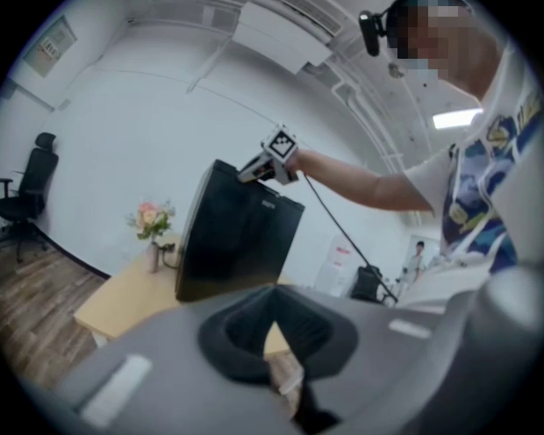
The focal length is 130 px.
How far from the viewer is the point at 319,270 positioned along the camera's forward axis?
1.723 meters

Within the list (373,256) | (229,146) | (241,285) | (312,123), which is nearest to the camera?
(241,285)

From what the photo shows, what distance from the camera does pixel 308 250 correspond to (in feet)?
5.210

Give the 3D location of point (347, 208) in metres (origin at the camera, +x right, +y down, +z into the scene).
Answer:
(1.150, -0.143, 1.844)

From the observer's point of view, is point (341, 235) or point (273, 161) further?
point (341, 235)

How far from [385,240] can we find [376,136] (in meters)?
2.470

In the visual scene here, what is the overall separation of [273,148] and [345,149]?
203.1 cm

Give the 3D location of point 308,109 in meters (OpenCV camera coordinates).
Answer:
(0.476, -1.430, 1.429)

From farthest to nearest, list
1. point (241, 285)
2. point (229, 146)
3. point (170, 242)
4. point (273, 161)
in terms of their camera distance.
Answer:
point (229, 146), point (170, 242), point (241, 285), point (273, 161)

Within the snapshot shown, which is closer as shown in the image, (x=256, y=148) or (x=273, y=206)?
(x=273, y=206)

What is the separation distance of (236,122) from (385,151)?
2.137m

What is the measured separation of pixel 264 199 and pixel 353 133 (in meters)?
2.389

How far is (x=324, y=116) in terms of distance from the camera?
1542 mm

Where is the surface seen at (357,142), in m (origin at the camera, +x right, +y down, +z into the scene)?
(1.473, -1.305, 1.879)

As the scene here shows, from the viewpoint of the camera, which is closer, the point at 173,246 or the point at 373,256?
the point at 173,246

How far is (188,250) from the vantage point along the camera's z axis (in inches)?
13.33

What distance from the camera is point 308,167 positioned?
1.161ft

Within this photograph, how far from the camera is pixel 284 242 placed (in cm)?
54.6

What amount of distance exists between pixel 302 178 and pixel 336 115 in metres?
1.325

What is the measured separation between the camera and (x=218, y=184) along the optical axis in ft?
1.177

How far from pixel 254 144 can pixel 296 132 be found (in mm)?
552

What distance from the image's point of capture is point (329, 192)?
165.4cm

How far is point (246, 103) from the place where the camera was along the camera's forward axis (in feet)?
3.701
